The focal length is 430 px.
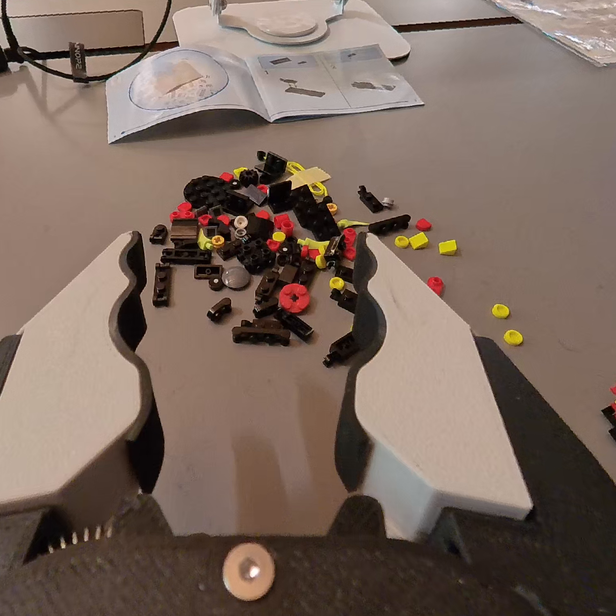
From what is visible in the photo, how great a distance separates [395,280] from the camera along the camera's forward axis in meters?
0.111

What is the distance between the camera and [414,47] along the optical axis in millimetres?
440

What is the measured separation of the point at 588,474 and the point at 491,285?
0.654ft

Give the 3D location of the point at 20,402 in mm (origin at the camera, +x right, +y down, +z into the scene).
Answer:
(-50, 16, 71)

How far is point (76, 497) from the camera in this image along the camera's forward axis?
0.198ft

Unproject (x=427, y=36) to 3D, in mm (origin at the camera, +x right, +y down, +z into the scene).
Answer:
(122, -291, 458)

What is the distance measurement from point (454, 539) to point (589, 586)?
0.015m

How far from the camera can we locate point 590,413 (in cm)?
21.8

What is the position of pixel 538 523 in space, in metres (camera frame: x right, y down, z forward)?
(0.030, 0.029, 0.066)

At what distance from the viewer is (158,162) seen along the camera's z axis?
295 mm

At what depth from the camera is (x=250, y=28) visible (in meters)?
0.420

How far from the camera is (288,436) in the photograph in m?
0.194

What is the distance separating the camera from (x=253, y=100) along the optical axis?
1.104 ft

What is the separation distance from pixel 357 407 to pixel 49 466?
0.050m

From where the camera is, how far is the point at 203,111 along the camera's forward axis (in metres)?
0.339
